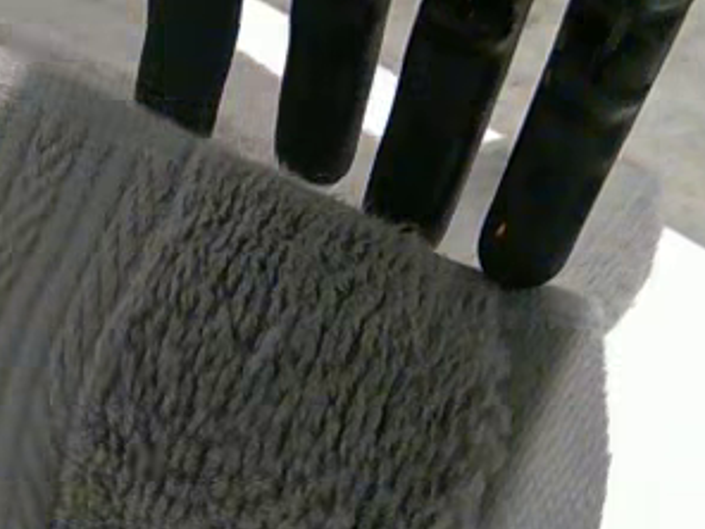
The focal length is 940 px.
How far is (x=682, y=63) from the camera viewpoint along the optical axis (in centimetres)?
58.2

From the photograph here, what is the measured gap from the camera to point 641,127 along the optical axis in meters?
0.60

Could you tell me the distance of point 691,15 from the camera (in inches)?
22.68

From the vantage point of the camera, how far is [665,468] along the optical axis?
1.024 feet
